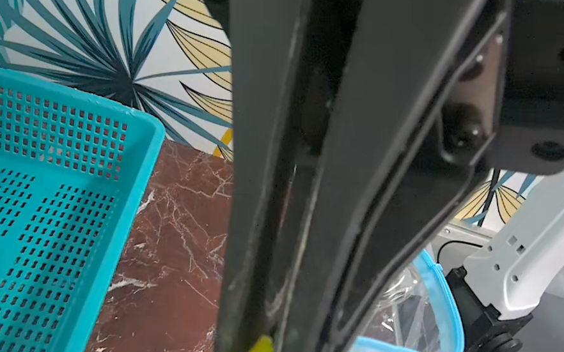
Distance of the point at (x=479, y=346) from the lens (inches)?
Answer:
17.1 inches
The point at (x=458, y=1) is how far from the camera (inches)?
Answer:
2.9 inches
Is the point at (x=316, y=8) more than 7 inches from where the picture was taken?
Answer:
No
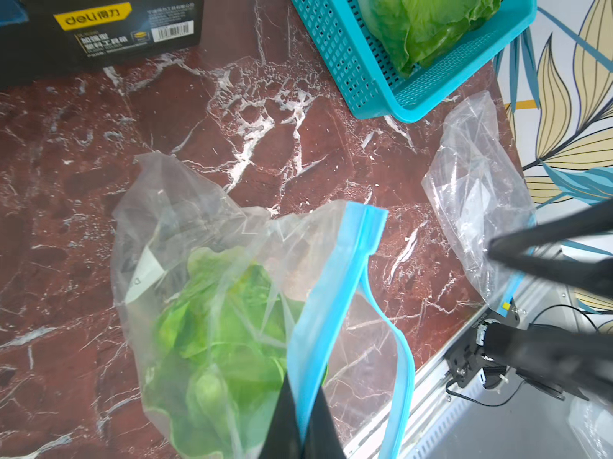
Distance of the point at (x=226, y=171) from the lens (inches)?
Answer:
12.4 inches
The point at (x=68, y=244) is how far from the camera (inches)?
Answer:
10.0 inches
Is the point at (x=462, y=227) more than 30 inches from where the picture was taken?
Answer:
No
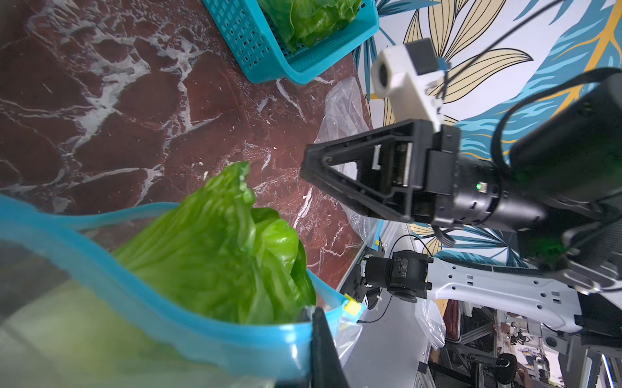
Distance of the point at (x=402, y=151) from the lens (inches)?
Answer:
6.0 inches
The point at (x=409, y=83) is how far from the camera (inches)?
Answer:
7.2 inches
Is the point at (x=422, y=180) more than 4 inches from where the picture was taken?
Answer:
Yes
